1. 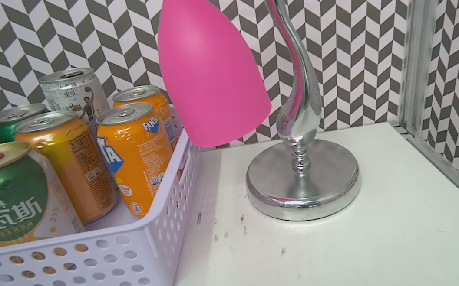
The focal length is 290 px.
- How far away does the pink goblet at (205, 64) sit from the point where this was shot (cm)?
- 23.1 centimetres
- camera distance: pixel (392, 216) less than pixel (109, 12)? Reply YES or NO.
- YES
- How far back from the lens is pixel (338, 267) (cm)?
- 25.6 centimetres
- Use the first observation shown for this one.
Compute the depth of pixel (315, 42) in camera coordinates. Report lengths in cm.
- 45.5 centimetres
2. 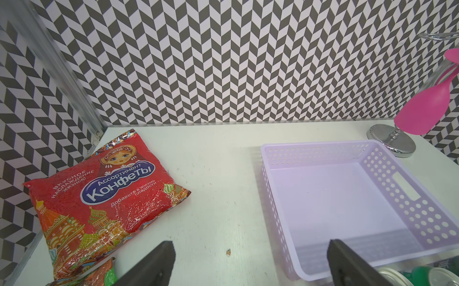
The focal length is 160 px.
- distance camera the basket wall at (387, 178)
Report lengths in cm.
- 42.0 centimetres
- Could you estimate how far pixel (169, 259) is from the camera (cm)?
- 8.6 centimetres
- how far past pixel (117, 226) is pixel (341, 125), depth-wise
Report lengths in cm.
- 35.1 centimetres
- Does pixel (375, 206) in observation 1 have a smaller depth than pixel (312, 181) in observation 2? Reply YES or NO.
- YES
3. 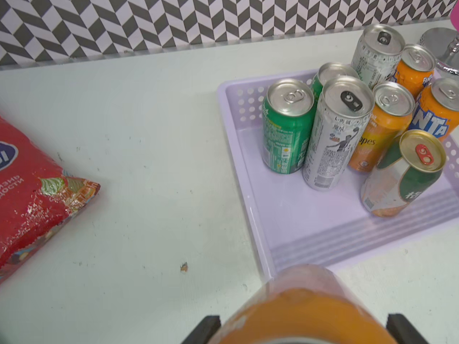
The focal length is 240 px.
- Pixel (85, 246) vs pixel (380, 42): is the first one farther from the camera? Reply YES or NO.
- YES
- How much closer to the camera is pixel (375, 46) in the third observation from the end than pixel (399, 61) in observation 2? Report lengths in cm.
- 9.0 centimetres
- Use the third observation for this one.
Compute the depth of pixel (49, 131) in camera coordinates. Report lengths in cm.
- 43.9 centimetres
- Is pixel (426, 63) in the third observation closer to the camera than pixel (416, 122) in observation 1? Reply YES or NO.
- YES
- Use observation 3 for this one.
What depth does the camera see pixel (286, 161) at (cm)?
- 32.5 centimetres
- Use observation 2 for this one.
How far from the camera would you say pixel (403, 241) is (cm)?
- 34.7 centimetres
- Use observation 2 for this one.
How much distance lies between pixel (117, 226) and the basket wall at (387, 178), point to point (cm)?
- 61.7 centimetres
